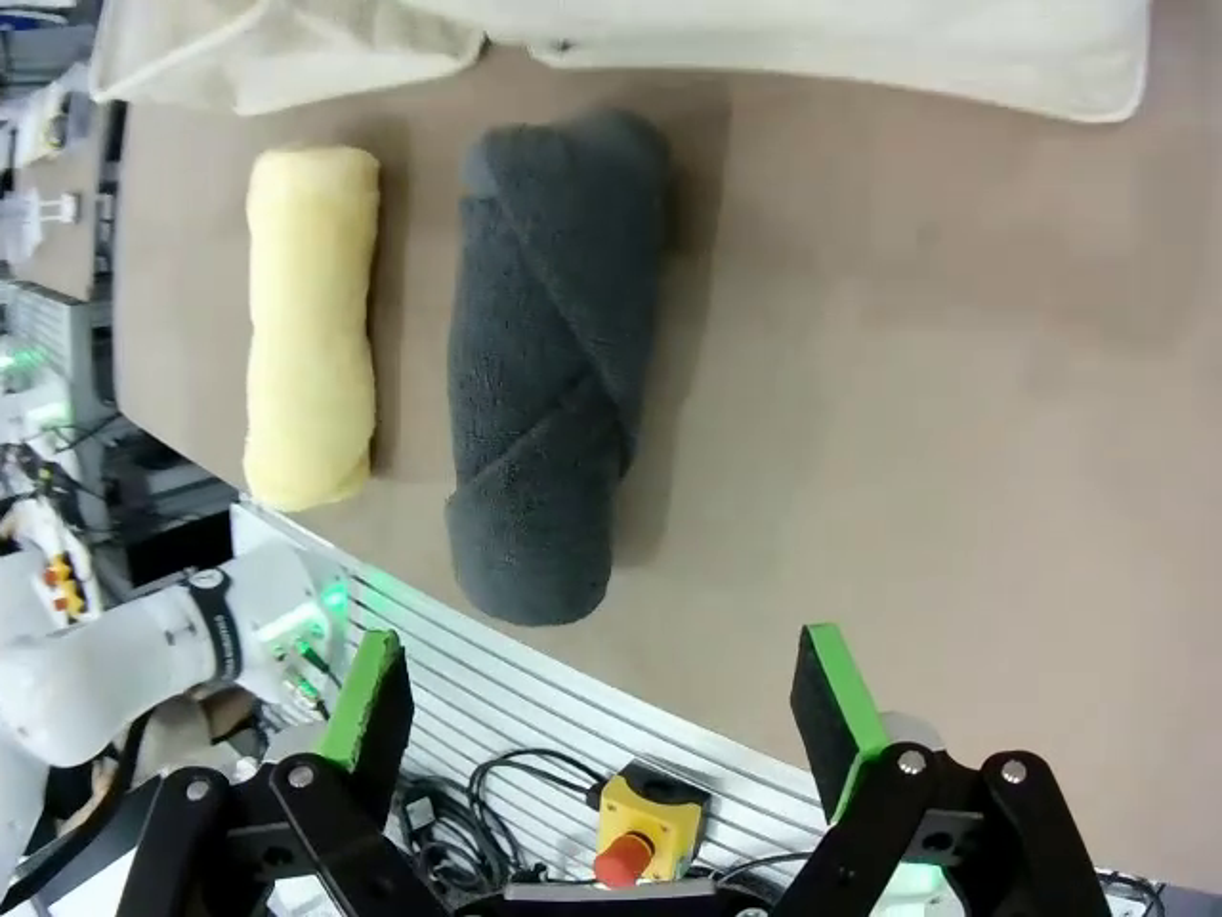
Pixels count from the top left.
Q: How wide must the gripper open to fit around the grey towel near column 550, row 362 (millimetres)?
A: Just about 81 mm.
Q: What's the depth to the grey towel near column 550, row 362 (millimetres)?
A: That's 265 mm.
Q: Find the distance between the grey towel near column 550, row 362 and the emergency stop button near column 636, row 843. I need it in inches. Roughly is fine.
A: Somewhere around 16 in.
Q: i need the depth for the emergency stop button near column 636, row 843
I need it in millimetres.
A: The depth is 495 mm.
